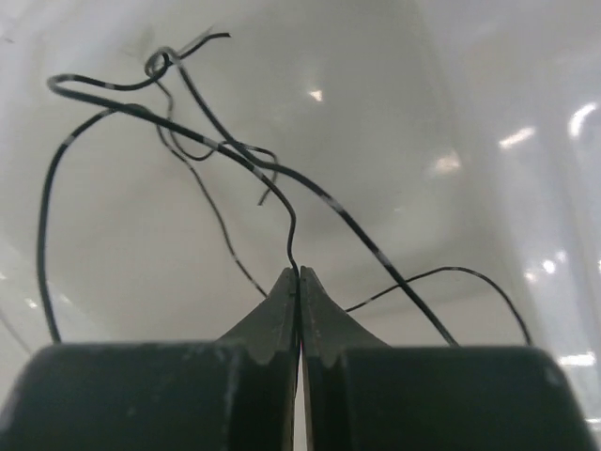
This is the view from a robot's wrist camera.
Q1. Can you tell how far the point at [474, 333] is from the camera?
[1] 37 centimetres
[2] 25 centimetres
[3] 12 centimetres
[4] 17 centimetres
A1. 4

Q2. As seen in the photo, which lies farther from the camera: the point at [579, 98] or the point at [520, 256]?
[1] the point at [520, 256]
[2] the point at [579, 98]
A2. 1

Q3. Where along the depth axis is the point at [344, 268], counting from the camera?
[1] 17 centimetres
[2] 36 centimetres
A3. 1

